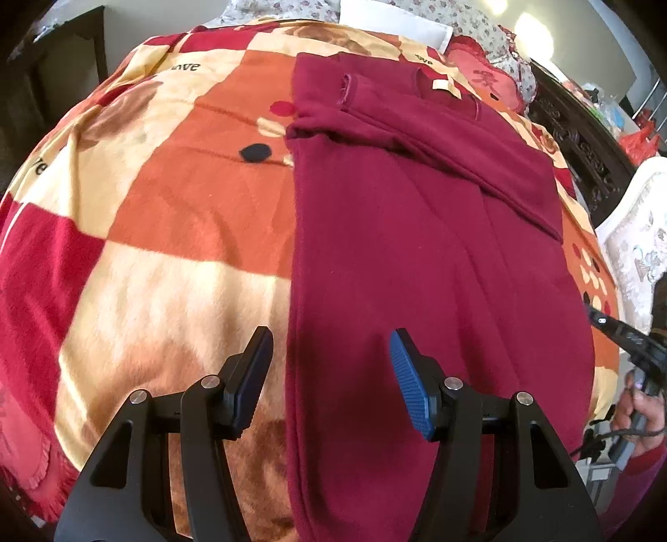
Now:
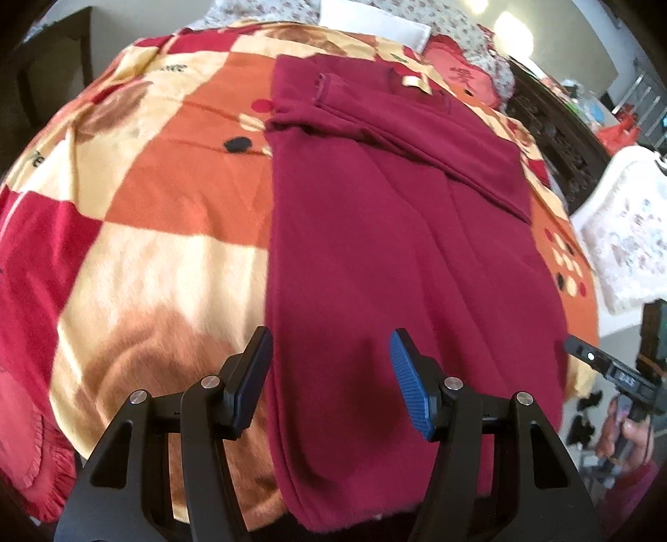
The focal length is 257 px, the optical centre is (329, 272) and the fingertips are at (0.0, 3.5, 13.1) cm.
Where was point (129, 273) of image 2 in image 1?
[134, 302]
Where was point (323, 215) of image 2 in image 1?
[353, 238]
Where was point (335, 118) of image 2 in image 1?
[364, 124]
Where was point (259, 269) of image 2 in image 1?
[280, 302]
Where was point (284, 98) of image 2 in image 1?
[307, 100]
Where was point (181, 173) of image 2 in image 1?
[192, 186]
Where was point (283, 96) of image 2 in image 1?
[306, 98]
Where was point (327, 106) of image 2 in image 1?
[355, 111]
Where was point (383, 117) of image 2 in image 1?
[414, 124]
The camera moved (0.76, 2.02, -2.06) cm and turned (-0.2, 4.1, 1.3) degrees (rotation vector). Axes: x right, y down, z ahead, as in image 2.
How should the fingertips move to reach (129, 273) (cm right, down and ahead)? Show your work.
Same point in image 1: (134, 302)
Lens distortion: too large to triangulate
Estimated depth ≈ 13.6 cm
Right of the camera ≈ -13.6 cm
Down from the camera ≈ 0.1 cm
Offset = (right, down, depth) − fingertips = (-13.6, 0.1, 13.6) − (0.0, 3.5, 13.1) = (-13.6, -3.4, 0.5) cm
If I closed now, would that point be between the fingertips? no
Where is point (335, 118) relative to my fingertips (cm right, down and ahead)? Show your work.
Same point in image 1: (364, 124)
Lens distortion: too large to triangulate
Estimated depth ≈ 23.0 cm
Right of the camera ≈ 0.6 cm
Down from the camera ≈ -15.8 cm
Offset = (right, down, depth) − fingertips = (0.6, -15.8, 23.0) − (0.0, 3.5, 13.1) = (0.6, -19.3, 9.9) cm
If I closed now, would that point be between the fingertips? no
